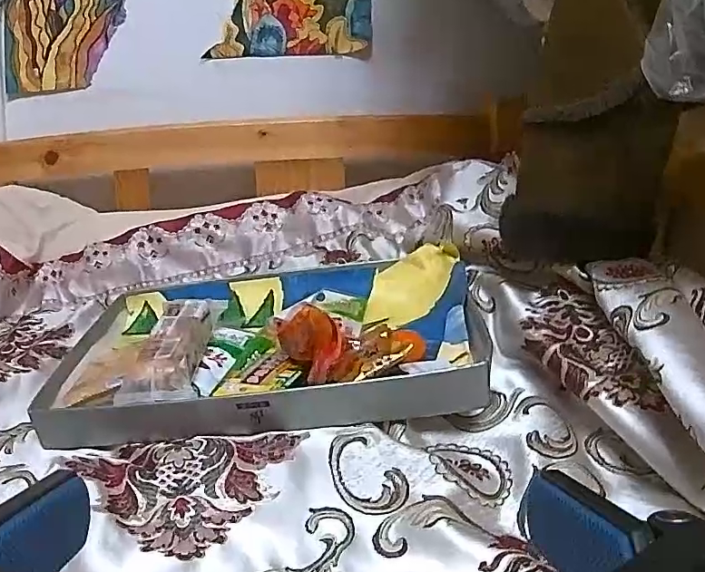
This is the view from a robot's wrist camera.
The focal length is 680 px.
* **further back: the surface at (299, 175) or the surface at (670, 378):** the surface at (299, 175)
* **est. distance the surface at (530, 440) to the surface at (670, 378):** 112 millimeters
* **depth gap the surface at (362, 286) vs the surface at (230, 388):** 191 millimeters
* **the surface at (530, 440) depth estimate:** 450 millimeters
